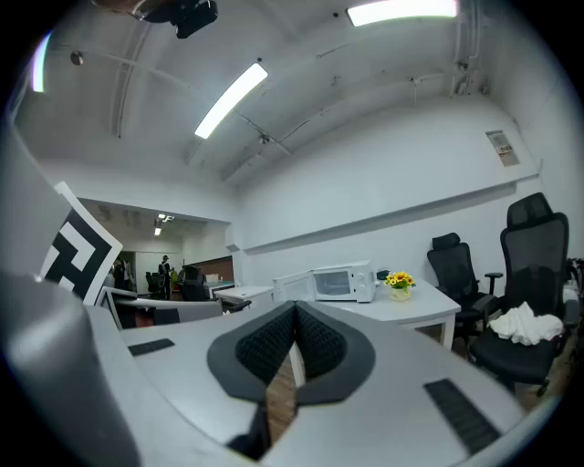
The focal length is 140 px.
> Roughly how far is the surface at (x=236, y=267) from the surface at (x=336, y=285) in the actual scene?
264.3 cm
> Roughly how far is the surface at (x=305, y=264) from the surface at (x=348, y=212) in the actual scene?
109.6 cm
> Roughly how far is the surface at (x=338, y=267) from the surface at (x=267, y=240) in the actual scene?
186.9 cm
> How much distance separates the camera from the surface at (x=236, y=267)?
314.3 cm
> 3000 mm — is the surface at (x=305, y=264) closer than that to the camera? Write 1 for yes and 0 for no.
1
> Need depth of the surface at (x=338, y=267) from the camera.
97.5 cm
